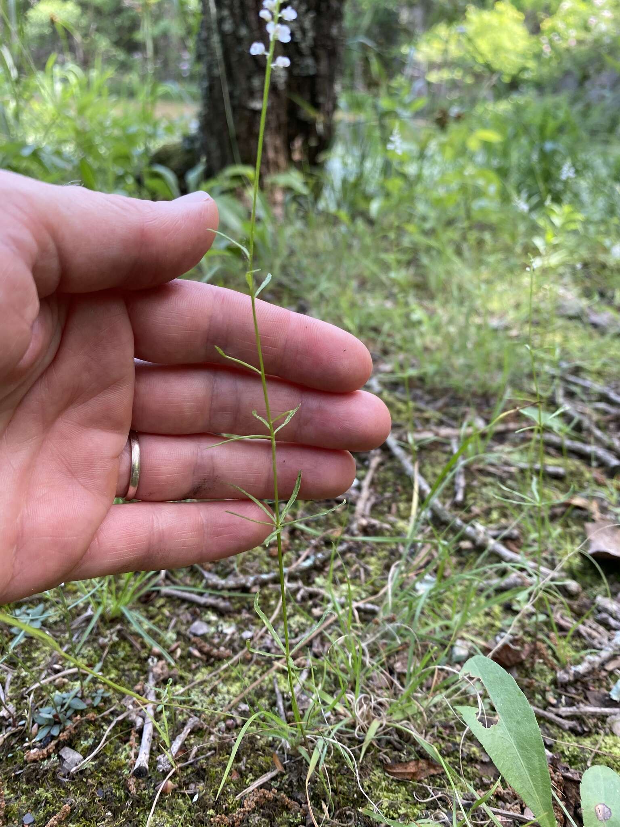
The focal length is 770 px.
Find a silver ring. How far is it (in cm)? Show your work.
Pixel: (134, 466)
Endpoints: (132, 498), (135, 431)
Size in the image = √((135 − 132)² + (498 − 431)²) = 67 px
True size ≈ 2.3 cm
Distance = focal length × true size ÷ size in the image = 770 × 2.3 ÷ 67 = 26.4 cm
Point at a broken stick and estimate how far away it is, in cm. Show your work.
Pixel: (470, 527)
Endpoints: (386, 444), (574, 595)
Size in the image = √((574 − 386)² + (595 − 444)²) = 241 px
True size ≈ 9.7 cm
Distance = focal length × true size ÷ size in the image = 770 × 9.7 ÷ 241 = 31.0 cm
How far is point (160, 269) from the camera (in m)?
0.238
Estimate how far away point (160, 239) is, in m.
0.230
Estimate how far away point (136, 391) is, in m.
0.263
